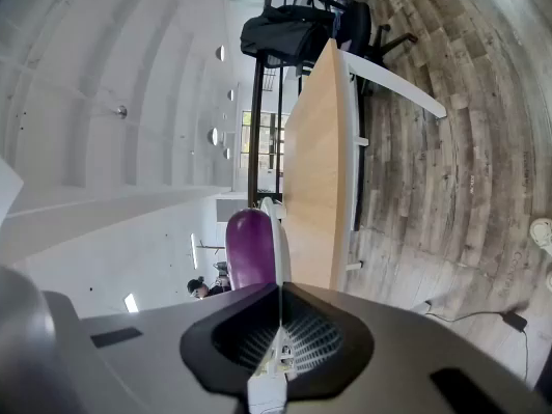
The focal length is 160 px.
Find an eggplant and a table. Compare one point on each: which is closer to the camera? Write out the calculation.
Eggplant: pixel (249, 249), depth ≈ 11.1 cm
Table: pixel (318, 171), depth ≈ 51.5 cm
Compare the depths: 11.1 < 51.5
Closer to the camera: eggplant
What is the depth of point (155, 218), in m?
3.347
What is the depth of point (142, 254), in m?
2.774
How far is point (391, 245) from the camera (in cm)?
94.7
